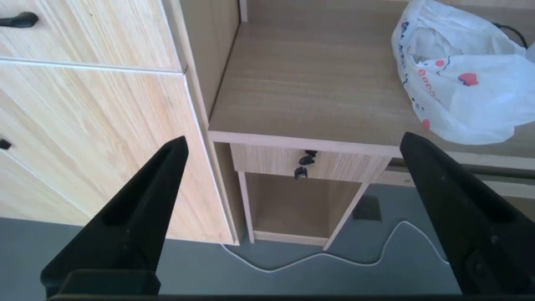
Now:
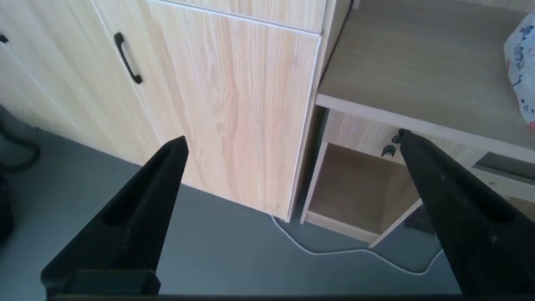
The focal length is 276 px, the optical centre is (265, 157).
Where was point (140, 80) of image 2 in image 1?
[7, 145]
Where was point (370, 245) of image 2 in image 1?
[324, 247]
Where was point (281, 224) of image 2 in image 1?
[231, 249]
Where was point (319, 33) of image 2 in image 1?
[181, 71]
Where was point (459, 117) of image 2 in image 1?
[358, 127]
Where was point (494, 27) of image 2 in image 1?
[383, 20]
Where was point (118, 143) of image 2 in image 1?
[23, 207]
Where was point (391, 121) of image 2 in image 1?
[293, 145]
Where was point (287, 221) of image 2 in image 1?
[237, 244]
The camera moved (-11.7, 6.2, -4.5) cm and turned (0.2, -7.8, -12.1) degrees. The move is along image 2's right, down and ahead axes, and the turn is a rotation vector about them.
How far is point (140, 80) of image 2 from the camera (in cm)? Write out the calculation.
In image 1: (7, 145)
Lens distortion: small
With the camera's turn undone = (7, 145) rotated by (-0.2, 7.8, 12.1) degrees = (77, 103)
Parallax in x = 77 - 140 = -63 px
Pixels from centre = 77 - 265 = -188 px
Depth = (focal length · move right - pixels from centre · move ahead) / parallax = (276 · (-11.7) - (-188) · (-4.5)) / (-63) = (-3229.2 - 846) / (-63) = -4075.2 / (-63) = 64.7 cm
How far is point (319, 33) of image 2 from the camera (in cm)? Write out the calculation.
In image 1: (181, 71)
Lens distortion: small
With the camera's turn undone = (181, 71) rotated by (-0.2, 7.8, 12.1) degrees = (239, 63)
Parallax in x = 239 - 319 = -80 px
Pixels from centre = 239 - 265 = -26 px
Depth = (focal length · move right - pixels from centre · move ahead) / parallax = (276 · (-11.7) - (-26) · (-4.5)) / (-80) = (-3229.2 - 117) / (-80) = -3346.2 / (-80) = 41.8 cm
